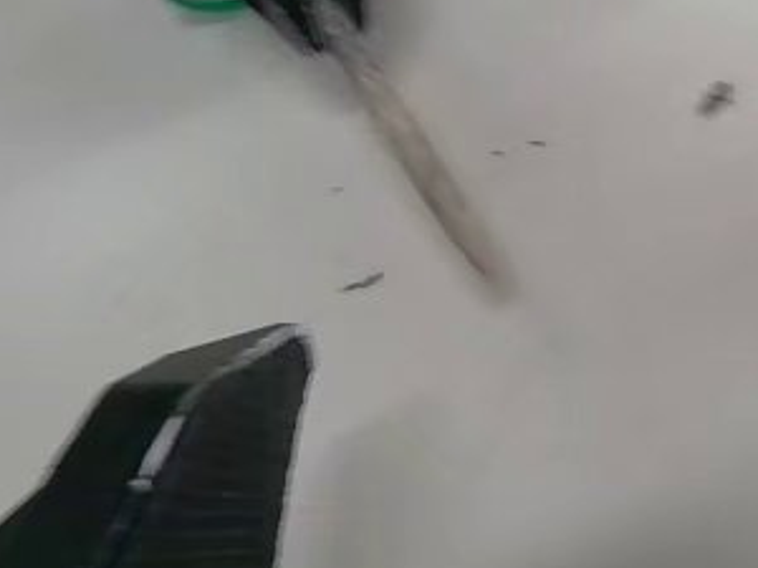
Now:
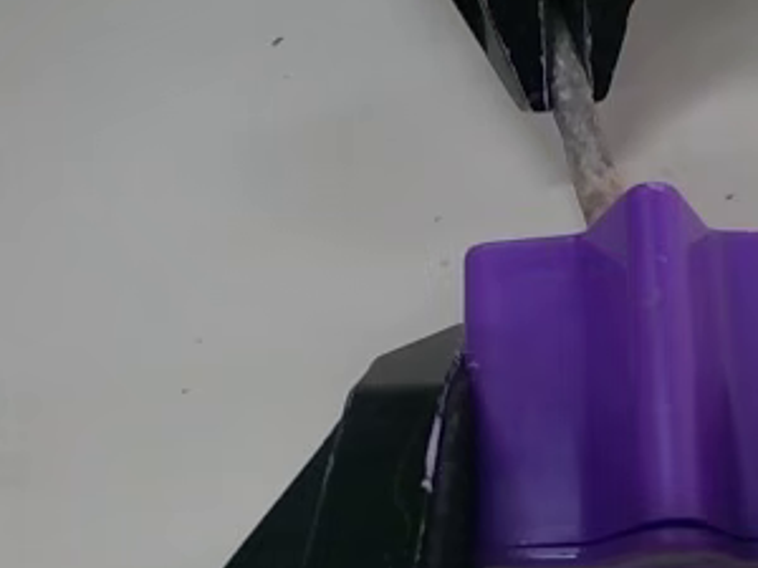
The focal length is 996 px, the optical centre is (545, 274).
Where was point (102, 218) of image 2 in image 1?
out of view
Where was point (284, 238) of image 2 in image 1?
out of view
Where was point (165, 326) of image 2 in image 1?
out of view
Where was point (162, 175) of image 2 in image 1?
out of view
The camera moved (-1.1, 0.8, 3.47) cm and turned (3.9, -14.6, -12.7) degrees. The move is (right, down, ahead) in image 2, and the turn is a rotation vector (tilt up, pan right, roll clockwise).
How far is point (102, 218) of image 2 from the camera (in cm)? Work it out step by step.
Same point in image 1: out of view, so can't triangulate
Depth ≈ 12.5 cm
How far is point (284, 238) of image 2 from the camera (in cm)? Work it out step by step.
Same point in image 1: out of view, so can't triangulate
Depth ≈ 12.0 cm
